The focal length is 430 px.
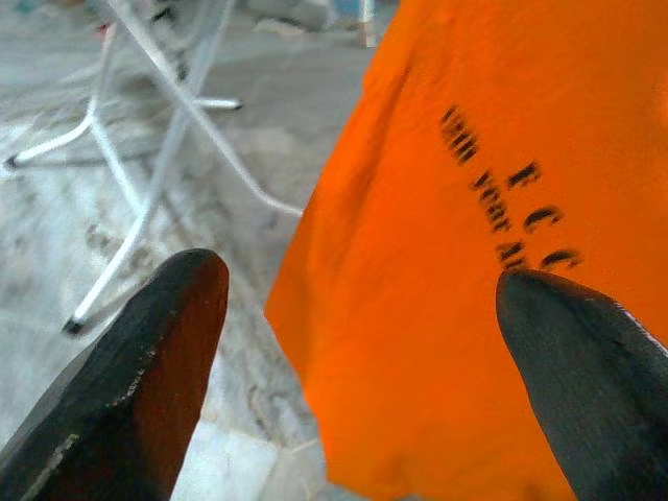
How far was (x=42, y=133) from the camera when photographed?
1050 millimetres

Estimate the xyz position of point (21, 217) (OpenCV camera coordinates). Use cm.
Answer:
(-67.9, -7.4, 89.4)

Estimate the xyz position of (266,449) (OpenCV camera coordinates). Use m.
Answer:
(-0.122, 0.328, 0.702)

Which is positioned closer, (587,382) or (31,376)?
(587,382)

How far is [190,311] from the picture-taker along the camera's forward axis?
74 mm

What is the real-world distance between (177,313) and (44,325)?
875 millimetres

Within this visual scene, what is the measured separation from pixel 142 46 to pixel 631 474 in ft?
2.045

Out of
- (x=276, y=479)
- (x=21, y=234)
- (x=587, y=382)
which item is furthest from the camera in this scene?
(x=21, y=234)

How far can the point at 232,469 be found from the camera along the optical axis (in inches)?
26.62

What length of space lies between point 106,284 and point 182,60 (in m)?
0.426

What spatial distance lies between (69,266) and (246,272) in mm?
351

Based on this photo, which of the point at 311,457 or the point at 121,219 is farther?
the point at 121,219

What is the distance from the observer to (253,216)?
0.992m

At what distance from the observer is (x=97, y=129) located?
886mm

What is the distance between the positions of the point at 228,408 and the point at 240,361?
0.086m

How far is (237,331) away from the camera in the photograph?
81.7cm

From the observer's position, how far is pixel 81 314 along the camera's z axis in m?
0.755

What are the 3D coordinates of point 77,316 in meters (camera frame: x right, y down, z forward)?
(-0.470, 0.116, 0.753)

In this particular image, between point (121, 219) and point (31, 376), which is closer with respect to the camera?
point (31, 376)

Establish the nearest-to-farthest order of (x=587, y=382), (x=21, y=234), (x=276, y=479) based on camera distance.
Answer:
(x=587, y=382)
(x=276, y=479)
(x=21, y=234)

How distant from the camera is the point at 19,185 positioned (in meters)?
0.944

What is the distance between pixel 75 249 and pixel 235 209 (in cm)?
34.0

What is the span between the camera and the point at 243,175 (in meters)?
0.783
